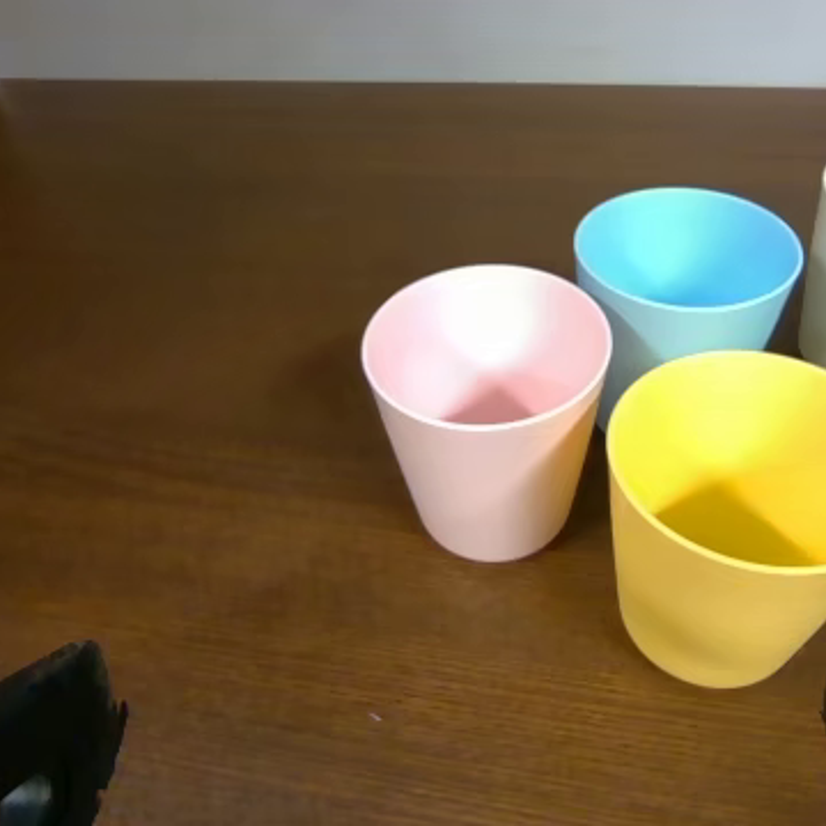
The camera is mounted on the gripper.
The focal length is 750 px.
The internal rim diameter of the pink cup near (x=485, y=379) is 6.9 cm.
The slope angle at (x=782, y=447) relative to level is 84 degrees.
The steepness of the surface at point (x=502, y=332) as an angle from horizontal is 84 degrees.
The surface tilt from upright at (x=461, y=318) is 6 degrees.
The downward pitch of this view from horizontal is 44 degrees.
